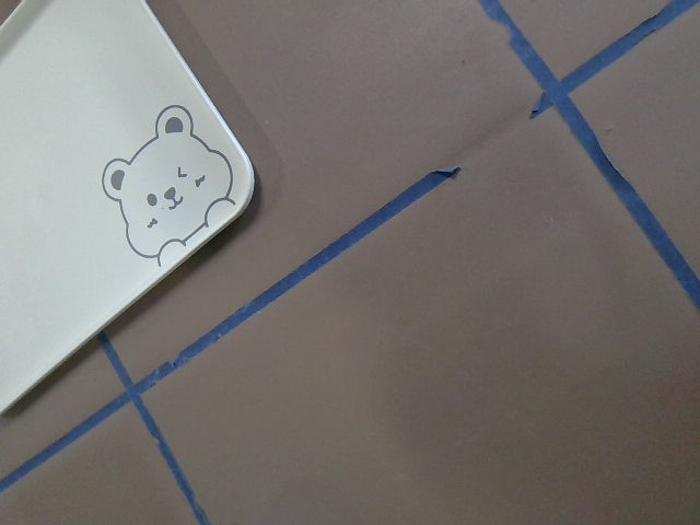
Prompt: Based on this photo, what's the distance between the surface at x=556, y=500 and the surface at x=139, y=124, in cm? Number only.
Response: 41.1

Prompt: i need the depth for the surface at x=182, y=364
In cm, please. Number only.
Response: 41.0

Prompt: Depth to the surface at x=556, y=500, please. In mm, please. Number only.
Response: 326

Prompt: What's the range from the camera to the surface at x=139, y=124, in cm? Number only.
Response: 40.8

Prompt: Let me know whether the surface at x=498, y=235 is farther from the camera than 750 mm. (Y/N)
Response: N.

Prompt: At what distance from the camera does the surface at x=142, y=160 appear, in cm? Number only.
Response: 40.9

